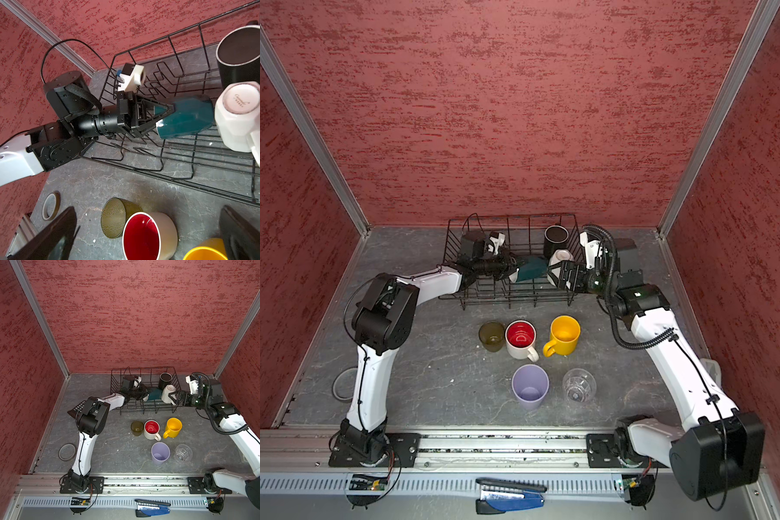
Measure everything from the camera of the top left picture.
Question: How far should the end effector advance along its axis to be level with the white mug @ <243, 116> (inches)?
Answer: ~4.9 inches.

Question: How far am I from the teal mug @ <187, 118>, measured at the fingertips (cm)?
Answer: ~22.3 centimeters.

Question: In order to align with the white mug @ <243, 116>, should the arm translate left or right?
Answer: Right.

